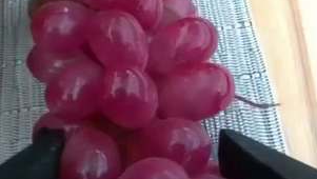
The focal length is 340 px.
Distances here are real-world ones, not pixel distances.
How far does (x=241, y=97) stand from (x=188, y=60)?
47mm

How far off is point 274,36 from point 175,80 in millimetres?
70

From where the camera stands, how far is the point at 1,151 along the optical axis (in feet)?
0.440

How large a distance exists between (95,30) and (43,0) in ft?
0.112

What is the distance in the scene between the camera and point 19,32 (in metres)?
0.154

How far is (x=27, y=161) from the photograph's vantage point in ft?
0.250

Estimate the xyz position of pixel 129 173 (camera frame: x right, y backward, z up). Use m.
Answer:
(-0.007, -0.081, -0.020)

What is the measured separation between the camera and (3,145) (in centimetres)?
13.5

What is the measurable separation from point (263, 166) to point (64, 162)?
1.91 inches

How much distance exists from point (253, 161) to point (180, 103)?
2.4 centimetres

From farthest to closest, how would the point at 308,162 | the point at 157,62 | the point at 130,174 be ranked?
1. the point at 308,162
2. the point at 157,62
3. the point at 130,174

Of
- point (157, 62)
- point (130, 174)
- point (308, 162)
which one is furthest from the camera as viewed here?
point (308, 162)

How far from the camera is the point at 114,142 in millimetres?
92

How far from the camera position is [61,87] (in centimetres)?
9.0

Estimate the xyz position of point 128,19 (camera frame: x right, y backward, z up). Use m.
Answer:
(-0.009, -0.094, 0.019)

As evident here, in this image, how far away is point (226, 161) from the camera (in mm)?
103

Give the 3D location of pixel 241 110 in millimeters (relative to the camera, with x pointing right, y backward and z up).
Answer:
(32, -138, -8)

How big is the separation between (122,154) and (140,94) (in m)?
0.018

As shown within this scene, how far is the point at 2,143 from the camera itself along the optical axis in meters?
0.135

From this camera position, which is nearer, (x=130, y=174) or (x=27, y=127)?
(x=130, y=174)

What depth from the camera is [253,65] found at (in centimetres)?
14.5

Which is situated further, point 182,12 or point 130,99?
point 182,12

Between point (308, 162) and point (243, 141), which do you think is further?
point (308, 162)
